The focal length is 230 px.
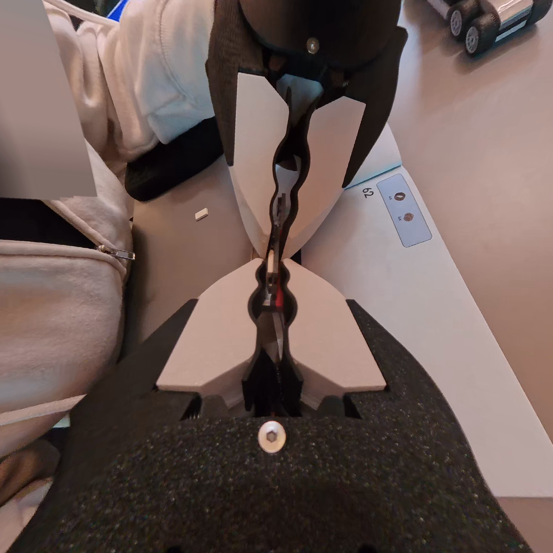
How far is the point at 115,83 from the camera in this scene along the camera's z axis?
245mm

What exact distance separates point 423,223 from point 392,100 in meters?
0.076

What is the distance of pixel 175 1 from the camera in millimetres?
179

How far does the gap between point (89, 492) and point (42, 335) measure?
0.550 ft

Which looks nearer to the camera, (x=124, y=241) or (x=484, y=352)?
(x=484, y=352)

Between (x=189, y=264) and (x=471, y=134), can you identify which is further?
(x=189, y=264)

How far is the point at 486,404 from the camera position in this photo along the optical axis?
4.63 inches

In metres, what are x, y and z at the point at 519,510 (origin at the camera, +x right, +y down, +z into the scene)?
(0.109, 0.105, 0.104)

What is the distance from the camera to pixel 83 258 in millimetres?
190

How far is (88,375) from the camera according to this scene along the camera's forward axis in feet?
0.608

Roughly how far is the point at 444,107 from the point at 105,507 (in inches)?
10.16

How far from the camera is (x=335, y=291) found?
10.1 centimetres

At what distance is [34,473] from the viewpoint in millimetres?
193

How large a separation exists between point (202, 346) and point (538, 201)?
0.191m

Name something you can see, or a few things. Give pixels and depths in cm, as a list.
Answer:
- built lego car (484, 24): 15.2 cm
- assembly (273, 260): 13.9 cm
- small white tile (201, 214): 25.6 cm

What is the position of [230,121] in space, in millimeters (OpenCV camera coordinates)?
(-22, -75, 113)

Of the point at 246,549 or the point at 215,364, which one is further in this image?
the point at 215,364

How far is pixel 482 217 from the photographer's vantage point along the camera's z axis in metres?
0.140
